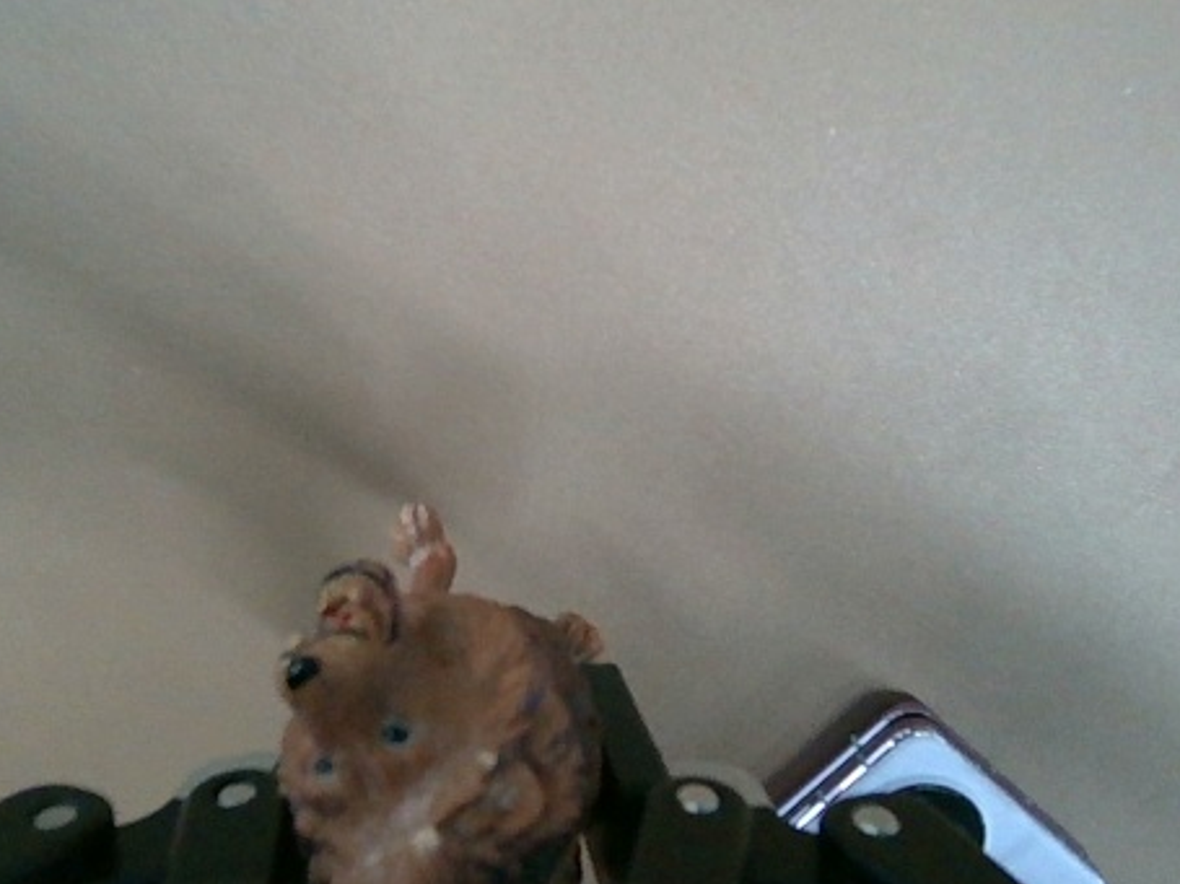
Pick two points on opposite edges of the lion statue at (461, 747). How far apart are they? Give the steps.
Actual size ≈ 3.5 cm
Edges: (281, 747), (600, 747)
Apparent size = 600 − 281 = 319 px
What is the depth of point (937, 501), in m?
0.232
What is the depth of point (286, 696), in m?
0.101
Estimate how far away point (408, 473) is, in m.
0.231
